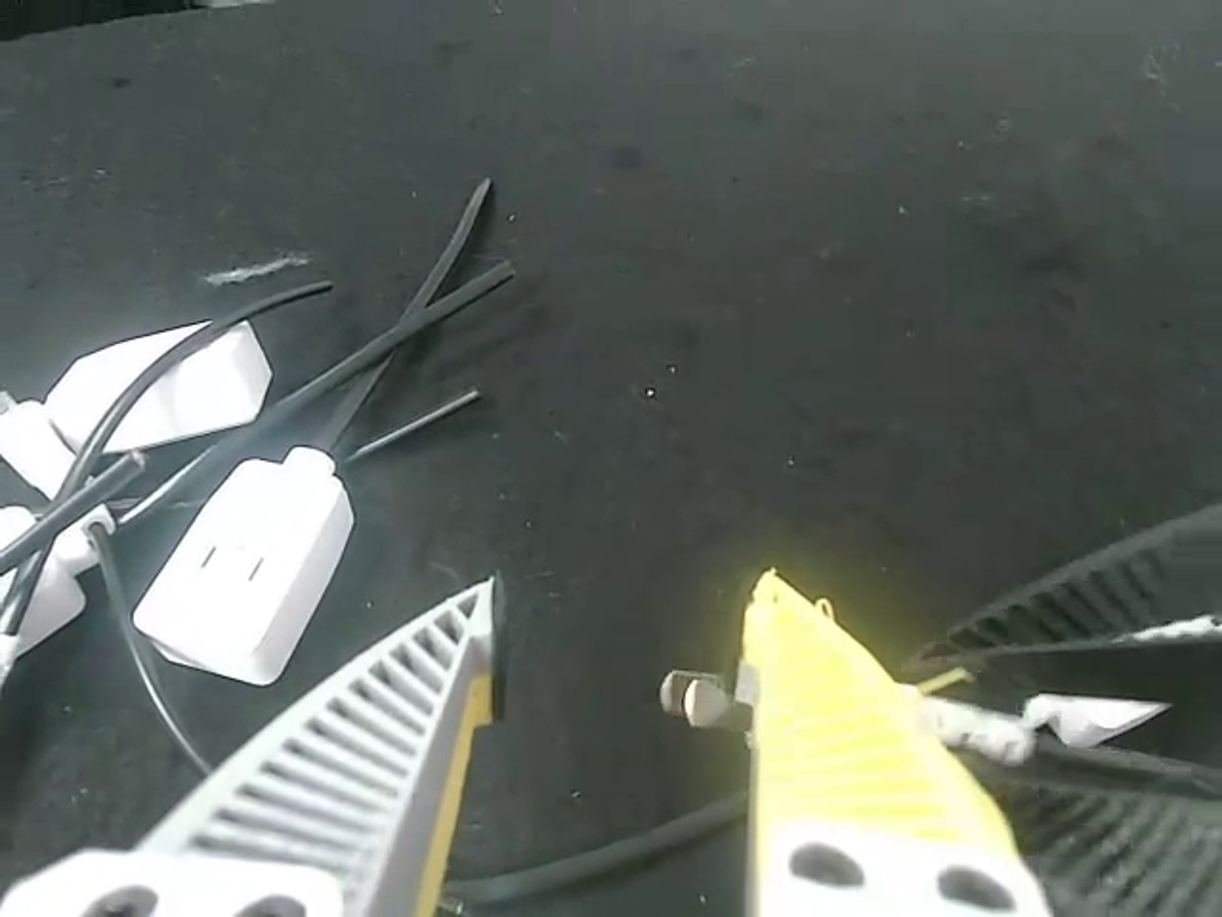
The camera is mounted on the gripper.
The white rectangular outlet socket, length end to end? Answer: 5.7 cm
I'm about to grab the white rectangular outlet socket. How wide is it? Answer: 3.4 cm
